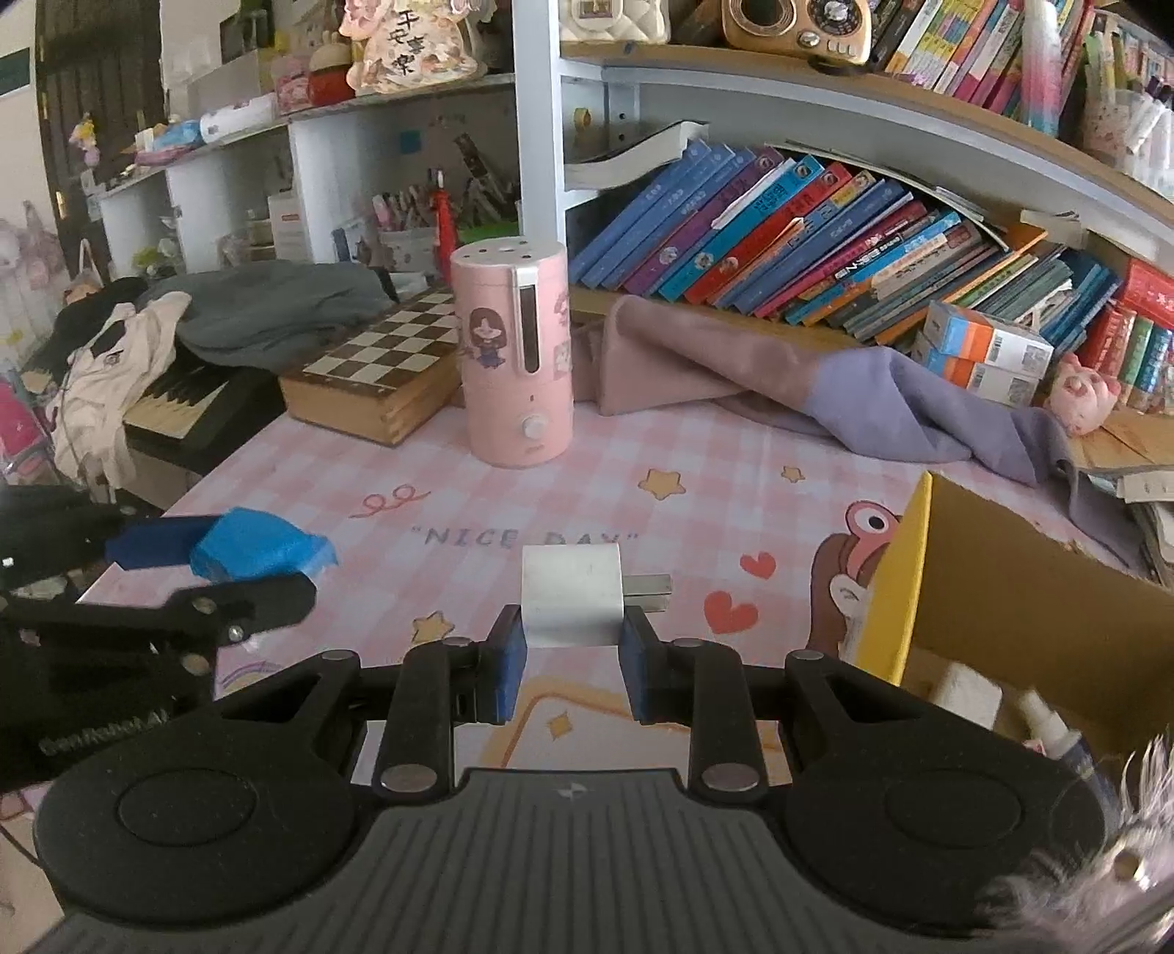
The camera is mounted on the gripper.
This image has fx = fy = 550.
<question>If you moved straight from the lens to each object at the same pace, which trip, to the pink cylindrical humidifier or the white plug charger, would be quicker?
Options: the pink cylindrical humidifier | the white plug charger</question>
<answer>the white plug charger</answer>
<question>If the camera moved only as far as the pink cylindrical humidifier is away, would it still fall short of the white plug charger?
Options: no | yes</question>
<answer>no</answer>
